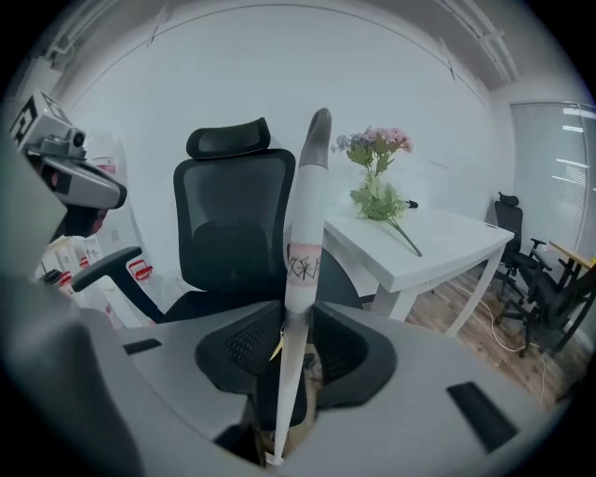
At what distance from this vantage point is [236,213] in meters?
0.500

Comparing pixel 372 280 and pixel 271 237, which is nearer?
pixel 271 237

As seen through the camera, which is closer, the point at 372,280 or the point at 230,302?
the point at 230,302

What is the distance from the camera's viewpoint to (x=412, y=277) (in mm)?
135

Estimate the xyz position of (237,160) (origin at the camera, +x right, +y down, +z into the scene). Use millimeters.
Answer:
(-245, -295, 484)

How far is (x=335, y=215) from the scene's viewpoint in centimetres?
42.1

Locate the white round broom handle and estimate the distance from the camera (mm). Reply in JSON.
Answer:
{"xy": [303, 242], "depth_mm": 96}

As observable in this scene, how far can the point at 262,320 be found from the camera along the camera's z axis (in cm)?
8.3

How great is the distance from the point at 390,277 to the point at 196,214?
633mm

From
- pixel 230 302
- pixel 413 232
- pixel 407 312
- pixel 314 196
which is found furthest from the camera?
pixel 230 302

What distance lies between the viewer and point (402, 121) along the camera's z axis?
55.8 cm

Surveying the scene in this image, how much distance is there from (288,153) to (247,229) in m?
0.324

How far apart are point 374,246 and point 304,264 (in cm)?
15.6

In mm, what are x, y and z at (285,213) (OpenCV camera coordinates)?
(-51, -80, 492)

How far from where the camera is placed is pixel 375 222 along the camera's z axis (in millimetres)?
341

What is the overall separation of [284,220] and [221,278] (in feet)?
1.138

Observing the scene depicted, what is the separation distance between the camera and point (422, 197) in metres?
0.730

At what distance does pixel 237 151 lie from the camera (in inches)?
18.61
